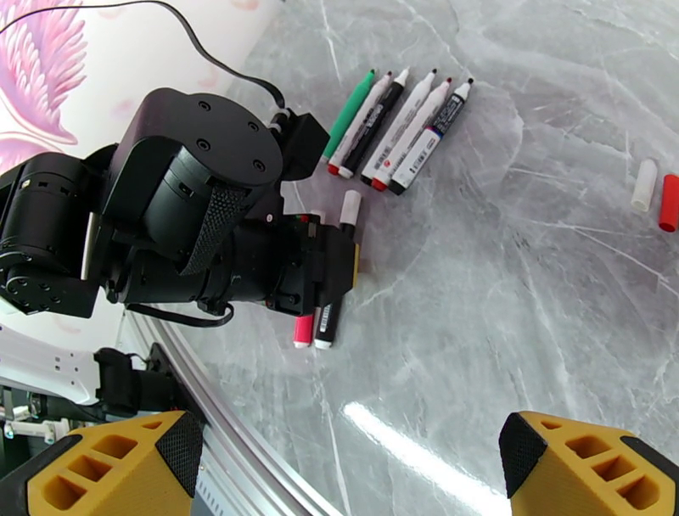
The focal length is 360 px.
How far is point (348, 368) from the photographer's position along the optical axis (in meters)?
0.301

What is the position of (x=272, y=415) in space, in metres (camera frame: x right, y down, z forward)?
(-0.079, 0.159, 0.340)

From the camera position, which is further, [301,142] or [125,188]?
[301,142]

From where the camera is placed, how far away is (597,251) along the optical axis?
0.661 ft

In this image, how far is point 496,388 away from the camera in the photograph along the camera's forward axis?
224 millimetres

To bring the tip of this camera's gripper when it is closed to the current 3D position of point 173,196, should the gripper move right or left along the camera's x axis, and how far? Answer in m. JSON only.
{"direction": "left", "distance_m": 0.072}

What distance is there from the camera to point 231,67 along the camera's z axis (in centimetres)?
64.0

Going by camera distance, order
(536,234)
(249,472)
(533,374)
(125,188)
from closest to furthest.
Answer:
(125,188)
(533,374)
(536,234)
(249,472)

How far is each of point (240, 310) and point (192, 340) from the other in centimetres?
12.0

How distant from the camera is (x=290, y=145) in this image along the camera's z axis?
0.809ft

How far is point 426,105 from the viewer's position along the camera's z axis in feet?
0.980

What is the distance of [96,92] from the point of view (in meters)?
0.470

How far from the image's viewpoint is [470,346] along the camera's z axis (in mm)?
244

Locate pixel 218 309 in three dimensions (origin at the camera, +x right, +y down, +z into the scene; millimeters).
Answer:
(-79, 30, 208)

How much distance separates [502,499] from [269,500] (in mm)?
247

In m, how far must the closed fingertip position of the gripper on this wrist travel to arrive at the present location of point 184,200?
0.107

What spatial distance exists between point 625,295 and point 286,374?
0.307m

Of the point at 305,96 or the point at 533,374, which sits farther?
the point at 305,96

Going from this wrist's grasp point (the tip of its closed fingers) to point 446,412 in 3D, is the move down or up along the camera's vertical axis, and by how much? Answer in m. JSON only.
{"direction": "down", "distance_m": 0.063}

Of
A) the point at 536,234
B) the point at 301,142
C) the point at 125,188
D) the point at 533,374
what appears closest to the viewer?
the point at 125,188

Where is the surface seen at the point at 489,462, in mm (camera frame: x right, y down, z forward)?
(100, 143, 210)

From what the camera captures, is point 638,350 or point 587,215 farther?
point 587,215

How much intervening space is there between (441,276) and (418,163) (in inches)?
3.89

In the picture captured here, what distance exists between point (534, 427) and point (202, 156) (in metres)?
0.142

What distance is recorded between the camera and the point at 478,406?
228mm

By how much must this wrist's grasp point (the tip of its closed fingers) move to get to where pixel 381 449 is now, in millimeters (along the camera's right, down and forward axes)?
(24, 104, 172)

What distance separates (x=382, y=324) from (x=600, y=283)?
176 millimetres
